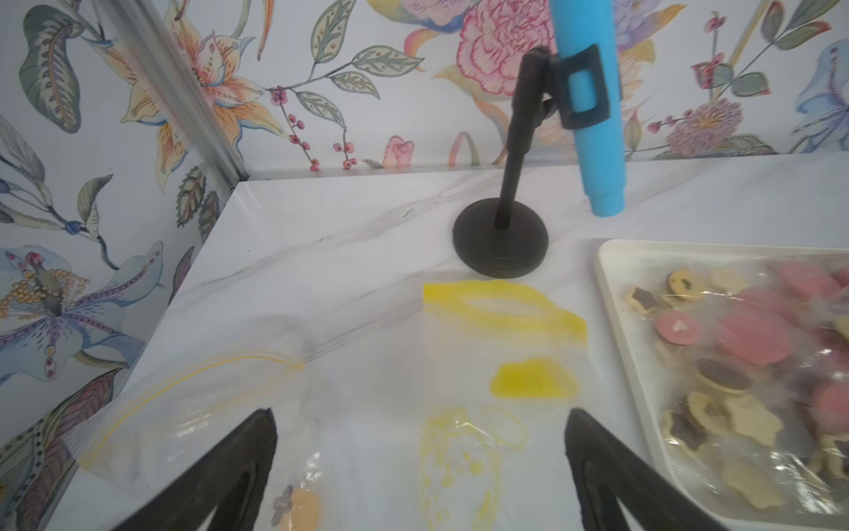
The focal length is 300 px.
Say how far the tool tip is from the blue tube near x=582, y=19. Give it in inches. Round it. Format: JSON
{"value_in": 9}
